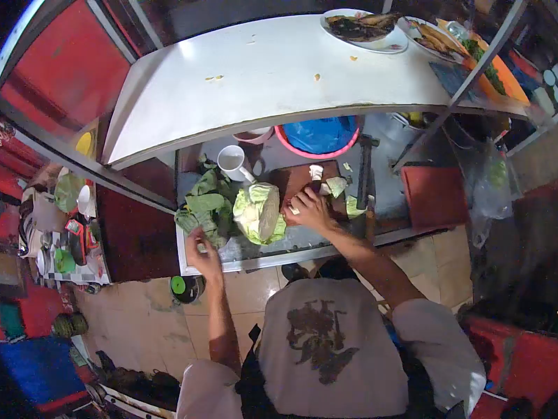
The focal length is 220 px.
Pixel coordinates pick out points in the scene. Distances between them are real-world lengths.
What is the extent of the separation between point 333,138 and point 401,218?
12.66 inches

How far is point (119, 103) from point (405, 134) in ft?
2.892

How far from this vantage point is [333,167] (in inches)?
25.06

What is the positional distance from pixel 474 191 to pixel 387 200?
34.7cm

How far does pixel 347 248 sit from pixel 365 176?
229 millimetres

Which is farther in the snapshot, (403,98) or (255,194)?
(255,194)

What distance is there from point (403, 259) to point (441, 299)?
0.504 m

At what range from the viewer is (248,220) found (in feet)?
1.758

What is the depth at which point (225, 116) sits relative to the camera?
325 millimetres

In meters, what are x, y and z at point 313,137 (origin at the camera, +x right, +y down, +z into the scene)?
(0.091, -0.192, 0.546)

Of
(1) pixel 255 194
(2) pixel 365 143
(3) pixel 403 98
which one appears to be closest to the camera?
(3) pixel 403 98

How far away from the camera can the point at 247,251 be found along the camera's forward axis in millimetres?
628

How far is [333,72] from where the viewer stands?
329mm

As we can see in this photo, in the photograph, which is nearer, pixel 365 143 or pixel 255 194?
pixel 255 194

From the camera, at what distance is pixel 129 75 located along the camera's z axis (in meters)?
0.388

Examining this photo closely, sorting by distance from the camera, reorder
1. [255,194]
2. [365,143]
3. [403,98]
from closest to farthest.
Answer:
[403,98] → [255,194] → [365,143]

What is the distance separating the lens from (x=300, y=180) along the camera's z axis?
2.035ft

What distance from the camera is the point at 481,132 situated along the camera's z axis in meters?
0.479

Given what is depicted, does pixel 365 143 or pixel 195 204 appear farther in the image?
pixel 365 143

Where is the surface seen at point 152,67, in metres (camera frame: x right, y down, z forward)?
(-0.332, -0.353, 0.387)

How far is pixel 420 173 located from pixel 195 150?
0.769 meters

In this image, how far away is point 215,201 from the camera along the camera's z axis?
0.575 meters

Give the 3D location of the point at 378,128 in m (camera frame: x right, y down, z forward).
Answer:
(0.342, -0.280, 0.652)
